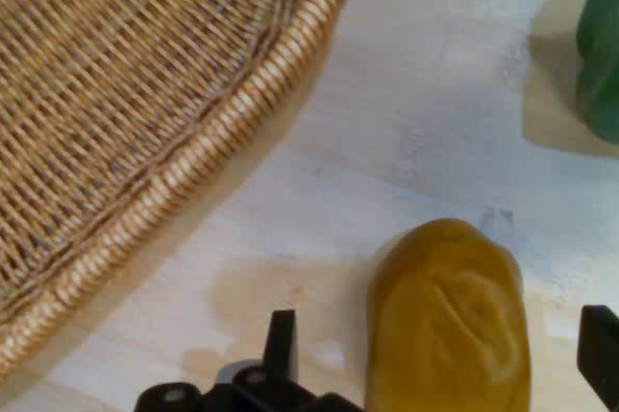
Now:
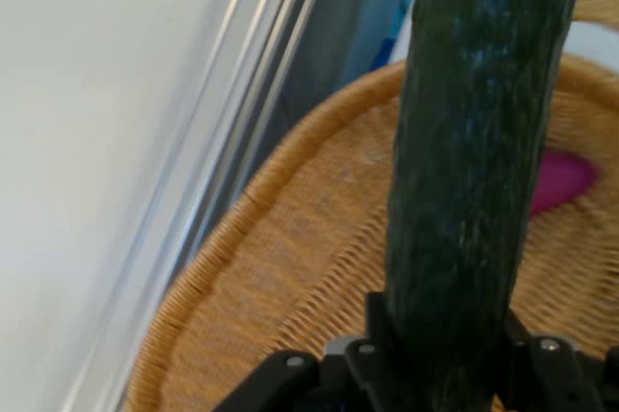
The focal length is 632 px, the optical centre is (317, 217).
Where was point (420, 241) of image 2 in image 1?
out of view
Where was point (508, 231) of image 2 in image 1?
moved
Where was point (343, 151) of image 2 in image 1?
out of view
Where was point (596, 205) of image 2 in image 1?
out of view
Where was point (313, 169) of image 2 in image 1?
out of view
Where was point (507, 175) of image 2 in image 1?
out of view
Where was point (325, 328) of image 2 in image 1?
out of view
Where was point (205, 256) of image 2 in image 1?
out of view
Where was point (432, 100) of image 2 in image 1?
out of view
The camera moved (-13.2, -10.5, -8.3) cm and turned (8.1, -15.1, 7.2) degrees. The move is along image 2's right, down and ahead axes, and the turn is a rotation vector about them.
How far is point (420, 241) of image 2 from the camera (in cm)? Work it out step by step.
In image 1: out of view, so can't triangulate
Estimated depth ≈ 14.3 cm
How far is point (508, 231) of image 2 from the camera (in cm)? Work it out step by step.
In image 1: it moved, so can't triangulate
Estimated depth ≈ 14.2 cm
